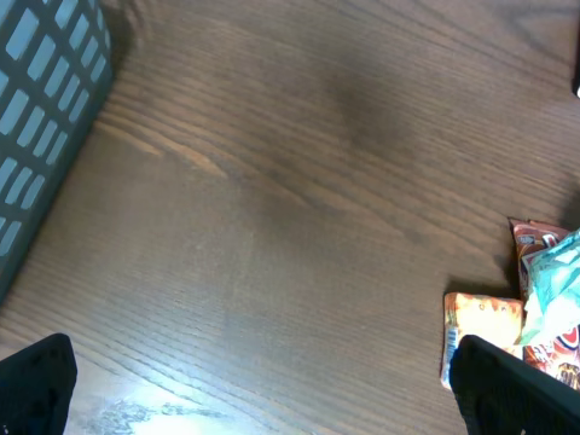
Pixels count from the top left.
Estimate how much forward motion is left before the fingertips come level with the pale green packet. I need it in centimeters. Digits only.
17.2
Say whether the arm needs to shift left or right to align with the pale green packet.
right
